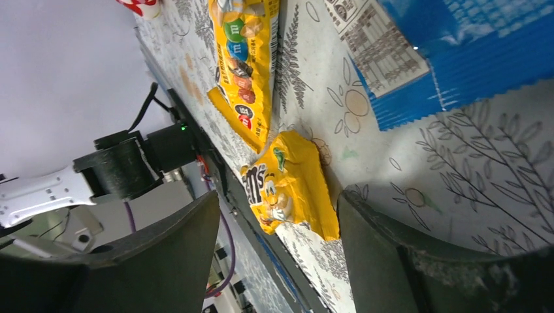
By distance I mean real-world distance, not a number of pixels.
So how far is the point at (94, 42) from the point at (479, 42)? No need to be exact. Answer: ~665 millimetres
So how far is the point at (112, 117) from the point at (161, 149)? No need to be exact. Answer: ~381 millimetres
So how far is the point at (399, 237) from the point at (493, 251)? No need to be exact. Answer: ~35 millimetres
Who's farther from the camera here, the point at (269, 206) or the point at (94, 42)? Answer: The point at (94, 42)
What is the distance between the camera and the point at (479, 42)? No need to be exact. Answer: ~62 millimetres
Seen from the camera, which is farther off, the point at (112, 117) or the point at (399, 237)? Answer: The point at (112, 117)
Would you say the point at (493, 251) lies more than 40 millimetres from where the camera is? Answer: Yes
